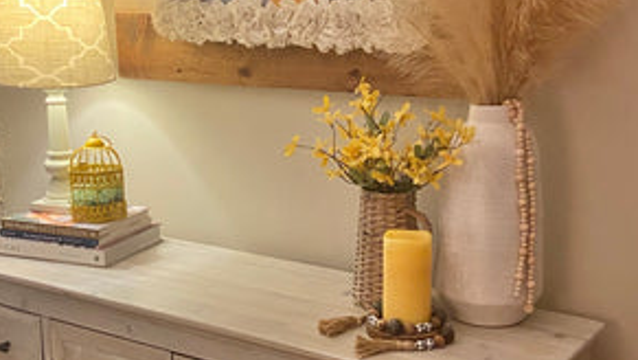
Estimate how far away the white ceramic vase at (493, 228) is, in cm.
172.7
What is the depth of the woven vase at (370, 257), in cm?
181.6
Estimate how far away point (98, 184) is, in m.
2.20
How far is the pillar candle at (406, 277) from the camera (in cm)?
170.7
